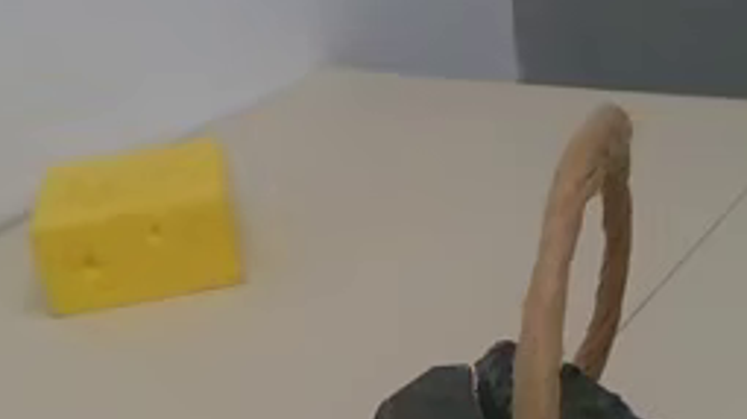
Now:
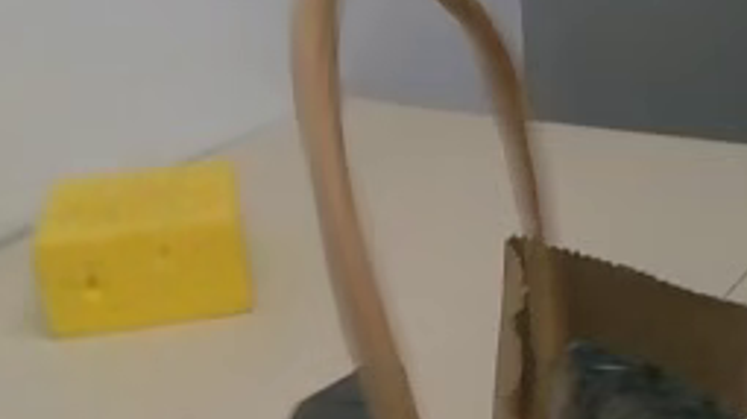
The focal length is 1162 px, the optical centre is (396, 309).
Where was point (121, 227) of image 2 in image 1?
[113, 208]
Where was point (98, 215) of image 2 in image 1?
[91, 197]
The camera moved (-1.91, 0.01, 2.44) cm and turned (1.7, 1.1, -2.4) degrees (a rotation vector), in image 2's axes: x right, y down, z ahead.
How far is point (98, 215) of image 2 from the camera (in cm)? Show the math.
Match in image 1: (91, 197)
Lens distortion: small
Corrected for the turn = (91, 197) rotated by (-1.7, -1.1, 2.4) degrees = (72, 218)
Disparity in x = 72 - 98 = -26 px
Pixels from centre = 72 - 396 = -324 px
Depth = (focal length * move right - pixels from centre * move ahead) / disparity = (1162 * (-1.91) - (-324) * 2.44) / (-26) = (-2219.42 - (-790.56)) / (-26) = -1428.86 / (-26) = 55.0 cm
